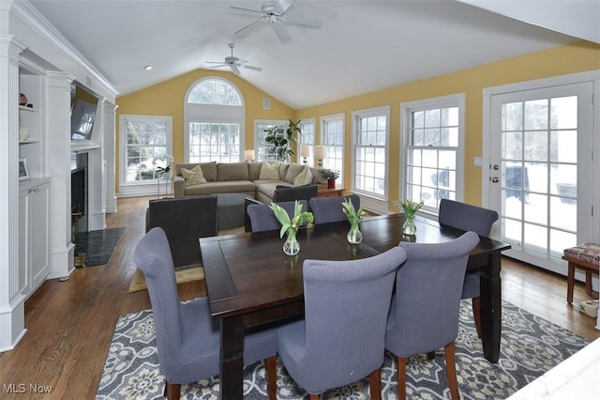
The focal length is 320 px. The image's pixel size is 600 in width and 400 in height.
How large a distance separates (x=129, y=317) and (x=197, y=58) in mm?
6028

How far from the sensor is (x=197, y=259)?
11.8ft

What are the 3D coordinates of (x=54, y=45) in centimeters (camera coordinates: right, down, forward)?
(-234, -147, 310)

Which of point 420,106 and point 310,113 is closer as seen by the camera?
point 420,106

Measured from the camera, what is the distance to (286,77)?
285 inches

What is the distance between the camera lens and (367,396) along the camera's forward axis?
1760 millimetres

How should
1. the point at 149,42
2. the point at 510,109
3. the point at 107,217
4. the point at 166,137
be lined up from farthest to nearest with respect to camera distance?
the point at 166,137 > the point at 107,217 > the point at 149,42 > the point at 510,109

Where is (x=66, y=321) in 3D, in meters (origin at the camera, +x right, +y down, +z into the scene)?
(-1.81, 0.94, 2.51)

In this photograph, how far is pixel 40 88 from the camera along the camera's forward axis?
301cm

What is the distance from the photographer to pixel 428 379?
189 cm

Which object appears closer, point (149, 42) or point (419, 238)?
point (419, 238)

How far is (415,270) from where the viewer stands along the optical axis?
1.43 metres

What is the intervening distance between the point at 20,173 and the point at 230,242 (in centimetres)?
222

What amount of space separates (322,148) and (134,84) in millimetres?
4198

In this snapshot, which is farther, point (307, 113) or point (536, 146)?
point (307, 113)

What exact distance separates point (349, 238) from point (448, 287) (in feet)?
2.20

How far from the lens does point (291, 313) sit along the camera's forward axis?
141cm

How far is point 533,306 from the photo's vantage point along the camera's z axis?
277 cm

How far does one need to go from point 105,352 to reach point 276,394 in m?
1.25

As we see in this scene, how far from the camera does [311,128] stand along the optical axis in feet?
28.1

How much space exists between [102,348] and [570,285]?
3.73 metres

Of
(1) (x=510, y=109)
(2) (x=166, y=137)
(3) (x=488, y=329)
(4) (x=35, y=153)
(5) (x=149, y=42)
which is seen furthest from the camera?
(2) (x=166, y=137)

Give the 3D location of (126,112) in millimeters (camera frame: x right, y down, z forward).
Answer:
(-4182, -2108, 7789)
